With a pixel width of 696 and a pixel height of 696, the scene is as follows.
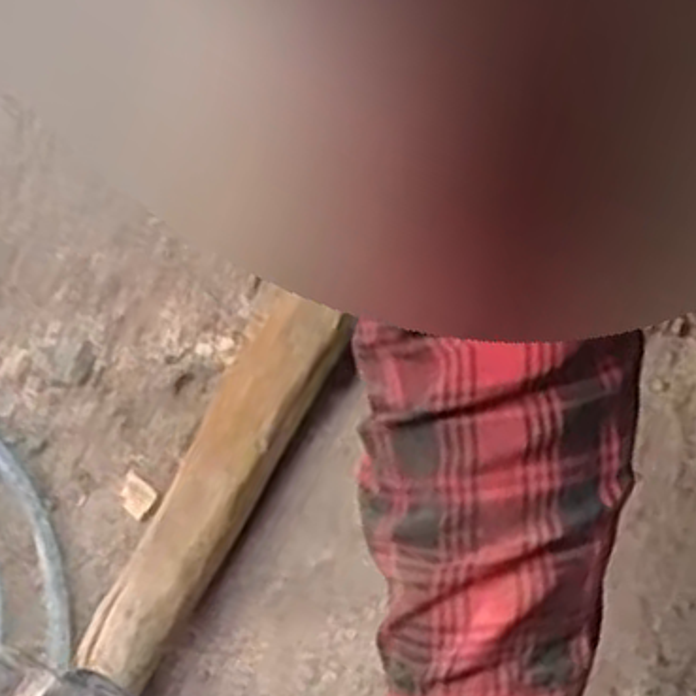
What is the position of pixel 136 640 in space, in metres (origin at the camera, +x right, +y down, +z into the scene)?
(-0.085, 0.118, 0.504)

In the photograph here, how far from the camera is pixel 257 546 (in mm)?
568

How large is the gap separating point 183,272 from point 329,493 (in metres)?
0.151

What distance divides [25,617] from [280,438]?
0.456 feet

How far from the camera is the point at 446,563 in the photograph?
1.326ft

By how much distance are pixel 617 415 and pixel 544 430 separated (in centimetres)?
3.0

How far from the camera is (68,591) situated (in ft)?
1.780

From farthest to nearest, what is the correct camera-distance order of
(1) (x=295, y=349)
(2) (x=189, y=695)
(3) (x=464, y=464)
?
(1) (x=295, y=349) → (2) (x=189, y=695) → (3) (x=464, y=464)

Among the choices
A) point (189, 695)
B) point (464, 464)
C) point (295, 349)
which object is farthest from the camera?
point (295, 349)

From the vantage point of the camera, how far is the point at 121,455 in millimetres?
598

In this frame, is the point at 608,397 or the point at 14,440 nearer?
the point at 608,397

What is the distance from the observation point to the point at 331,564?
561mm

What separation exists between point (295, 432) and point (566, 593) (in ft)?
0.683

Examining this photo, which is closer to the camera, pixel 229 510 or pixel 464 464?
pixel 464 464

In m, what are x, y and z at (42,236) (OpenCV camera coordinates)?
(-0.157, -0.057, 0.649)

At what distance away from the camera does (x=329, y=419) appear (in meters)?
0.605

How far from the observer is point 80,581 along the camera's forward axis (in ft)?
1.792

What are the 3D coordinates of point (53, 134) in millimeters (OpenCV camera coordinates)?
(-154, -112, 665)

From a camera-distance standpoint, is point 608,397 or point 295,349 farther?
point 295,349

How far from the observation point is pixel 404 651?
416 mm

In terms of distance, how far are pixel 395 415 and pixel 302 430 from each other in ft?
0.606

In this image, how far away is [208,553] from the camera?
53.6cm

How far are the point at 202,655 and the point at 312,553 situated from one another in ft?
0.220
